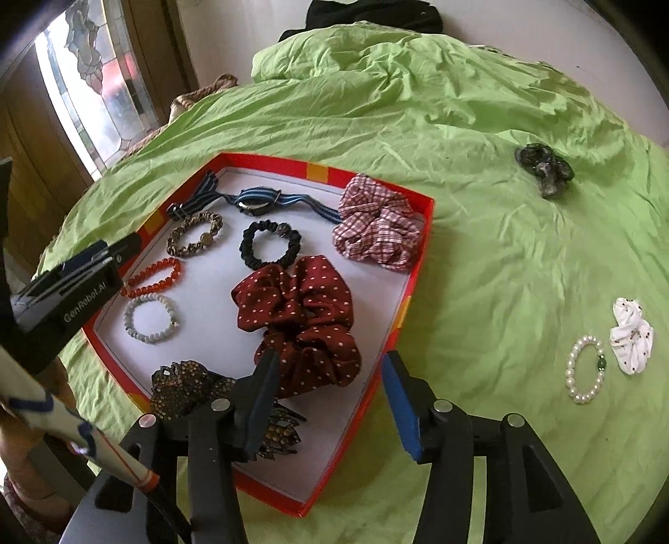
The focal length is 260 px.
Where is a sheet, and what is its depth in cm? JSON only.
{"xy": [481, 251], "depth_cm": 21.2}
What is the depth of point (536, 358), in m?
0.15
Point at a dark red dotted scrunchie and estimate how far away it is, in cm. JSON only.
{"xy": [301, 318], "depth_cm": 15.6}
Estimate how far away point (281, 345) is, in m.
0.14
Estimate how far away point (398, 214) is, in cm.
20.7
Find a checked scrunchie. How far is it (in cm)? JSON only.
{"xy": [376, 234], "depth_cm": 19.1}
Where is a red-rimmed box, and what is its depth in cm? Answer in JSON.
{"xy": [272, 161], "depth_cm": 26.6}
